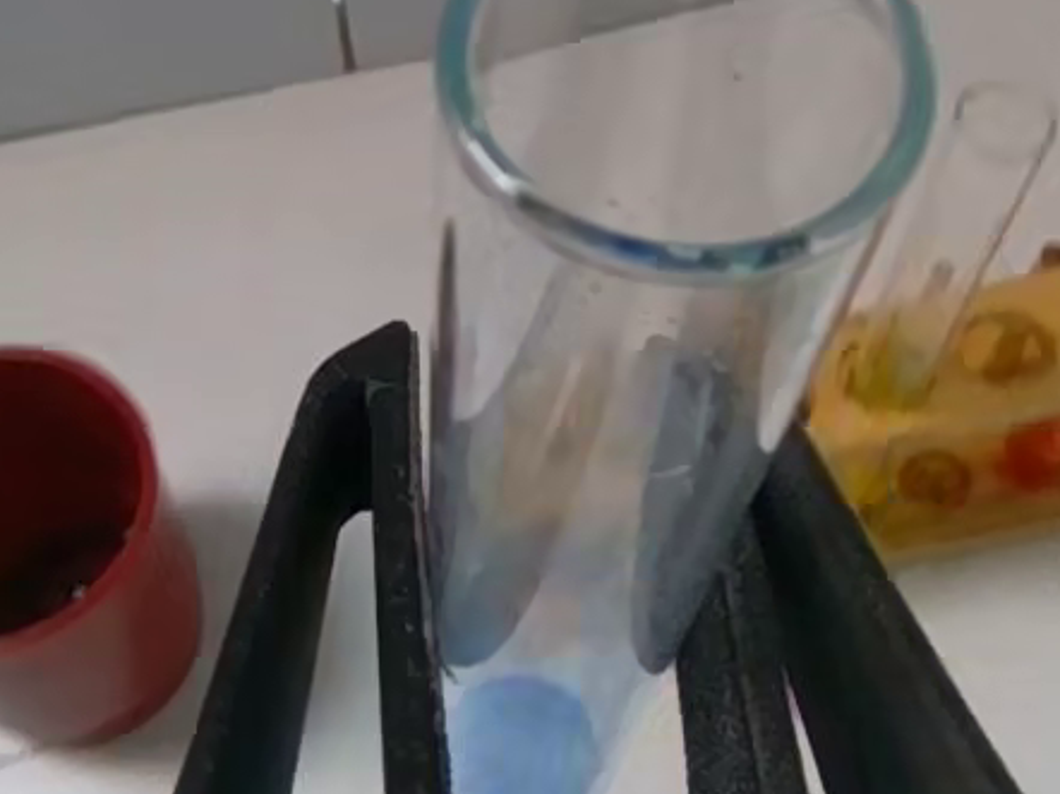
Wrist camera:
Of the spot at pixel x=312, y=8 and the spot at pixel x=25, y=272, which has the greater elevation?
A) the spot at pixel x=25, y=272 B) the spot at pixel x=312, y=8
B) the spot at pixel x=312, y=8
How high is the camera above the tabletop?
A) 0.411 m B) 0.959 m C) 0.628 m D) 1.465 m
A) 0.411 m
